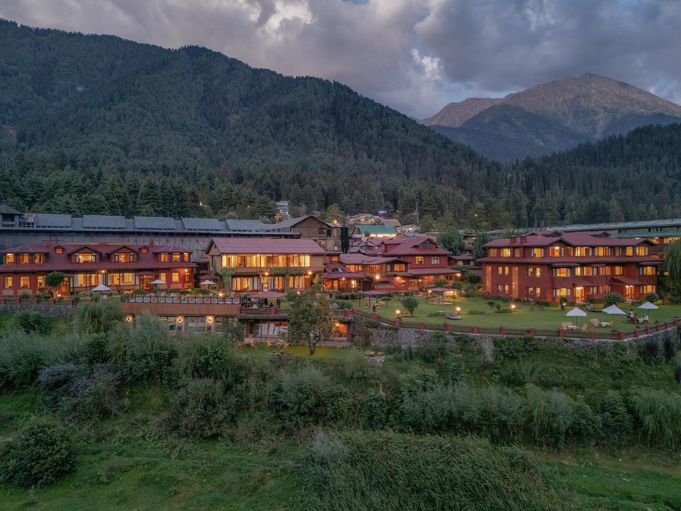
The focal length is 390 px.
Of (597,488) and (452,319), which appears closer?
(597,488)

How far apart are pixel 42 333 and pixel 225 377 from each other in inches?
702

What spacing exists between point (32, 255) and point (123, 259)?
8.43m

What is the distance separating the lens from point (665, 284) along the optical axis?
42.8m

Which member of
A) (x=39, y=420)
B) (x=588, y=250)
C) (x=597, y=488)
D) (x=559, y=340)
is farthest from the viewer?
(x=588, y=250)

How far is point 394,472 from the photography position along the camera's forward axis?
1675 centimetres

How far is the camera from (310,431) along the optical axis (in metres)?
21.5

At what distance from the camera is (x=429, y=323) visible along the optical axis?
29.3m

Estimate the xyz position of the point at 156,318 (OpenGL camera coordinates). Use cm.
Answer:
(-1304, -450, -2756)

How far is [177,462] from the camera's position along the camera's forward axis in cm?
1925

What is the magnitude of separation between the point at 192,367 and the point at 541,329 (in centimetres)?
2399

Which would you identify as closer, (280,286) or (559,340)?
(559,340)

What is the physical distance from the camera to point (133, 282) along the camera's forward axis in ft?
147

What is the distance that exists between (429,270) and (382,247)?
35.5ft

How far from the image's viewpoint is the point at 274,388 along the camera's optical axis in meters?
23.4

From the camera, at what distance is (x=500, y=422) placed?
68.5ft

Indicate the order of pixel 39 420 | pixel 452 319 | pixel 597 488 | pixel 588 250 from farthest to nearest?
pixel 588 250 > pixel 452 319 > pixel 39 420 > pixel 597 488

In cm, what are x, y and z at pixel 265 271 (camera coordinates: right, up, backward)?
(-874, -183, -4500)

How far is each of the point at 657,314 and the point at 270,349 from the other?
111 feet

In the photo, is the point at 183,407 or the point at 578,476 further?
the point at 183,407

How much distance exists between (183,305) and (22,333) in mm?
10594

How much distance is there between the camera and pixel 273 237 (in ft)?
217

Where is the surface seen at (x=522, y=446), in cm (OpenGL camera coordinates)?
(943, -987, -2005)
